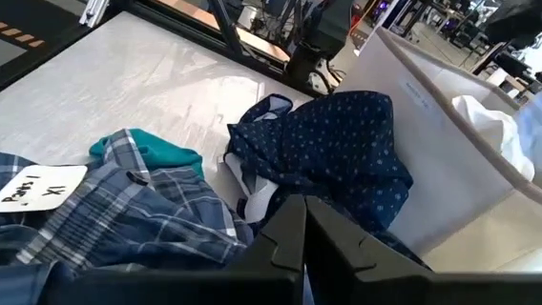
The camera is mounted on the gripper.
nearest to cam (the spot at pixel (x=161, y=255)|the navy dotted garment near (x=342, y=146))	spot at pixel (x=161, y=255)
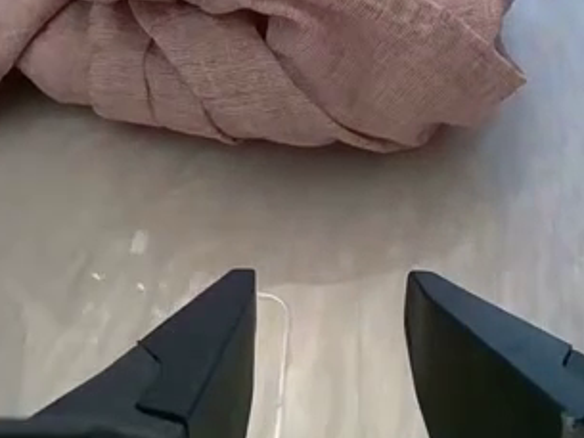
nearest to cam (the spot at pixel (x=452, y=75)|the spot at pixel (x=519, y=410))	spot at pixel (x=519, y=410)
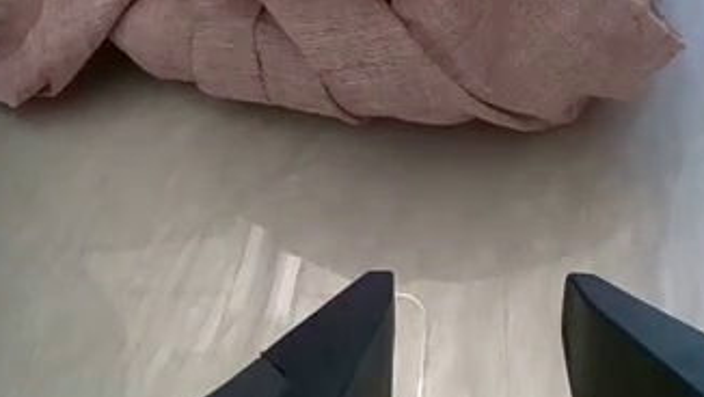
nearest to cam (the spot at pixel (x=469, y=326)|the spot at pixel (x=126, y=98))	spot at pixel (x=469, y=326)
